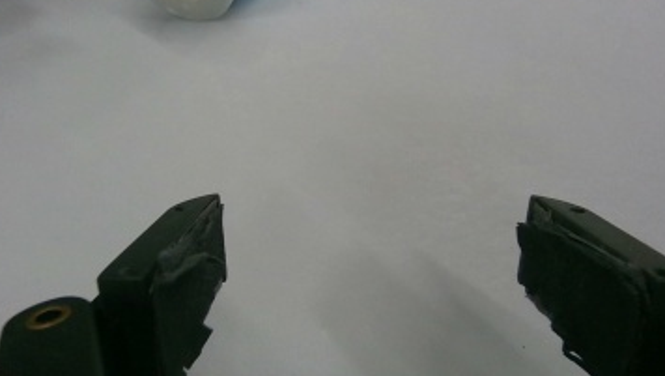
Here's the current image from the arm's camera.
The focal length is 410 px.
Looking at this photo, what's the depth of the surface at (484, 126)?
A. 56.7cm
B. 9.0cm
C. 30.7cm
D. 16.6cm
D. 16.6cm

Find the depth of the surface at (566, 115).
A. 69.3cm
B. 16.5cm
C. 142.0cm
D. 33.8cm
B. 16.5cm

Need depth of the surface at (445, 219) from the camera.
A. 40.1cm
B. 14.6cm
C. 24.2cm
B. 14.6cm

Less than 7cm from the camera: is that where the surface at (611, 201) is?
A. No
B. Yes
A. No

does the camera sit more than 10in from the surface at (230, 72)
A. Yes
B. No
B. No

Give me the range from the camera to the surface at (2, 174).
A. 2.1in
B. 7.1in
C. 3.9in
B. 7.1in

